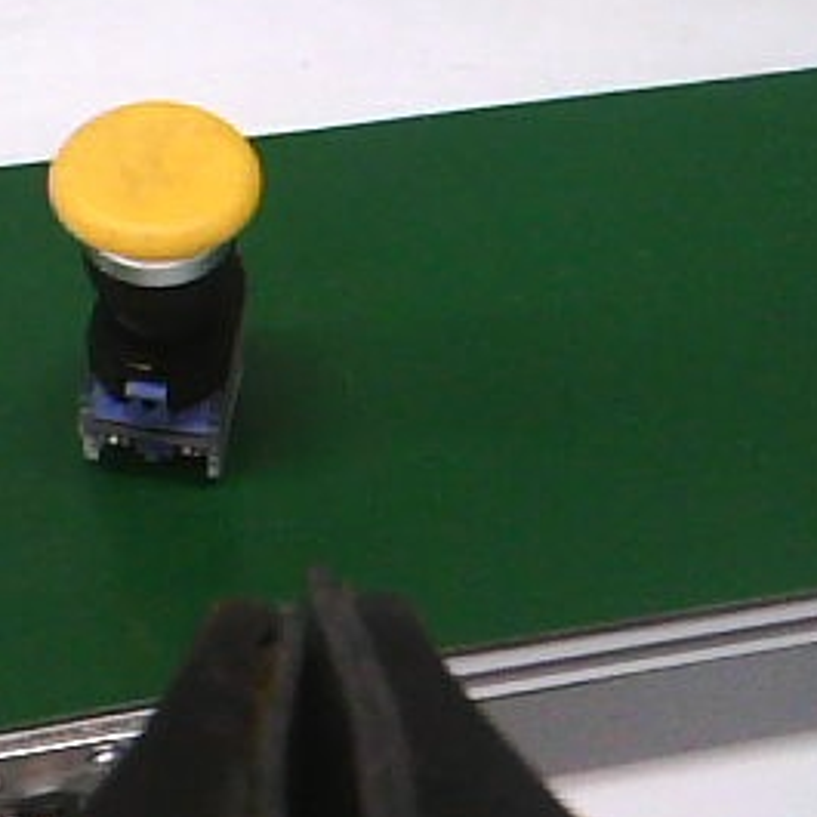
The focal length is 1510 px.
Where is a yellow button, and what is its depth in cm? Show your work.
Position in the image: (152, 180)
Endpoints: (50, 181), (260, 181)
Size in the image = 260 - 50 = 210 px
Real size: about 3.6 cm
Distance from the camera = focal length * real size / size in the image = 1510 * 3.6 / 210 = 25.9 cm
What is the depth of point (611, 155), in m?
0.381
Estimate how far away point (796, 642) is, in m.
0.316
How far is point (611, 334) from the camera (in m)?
0.345
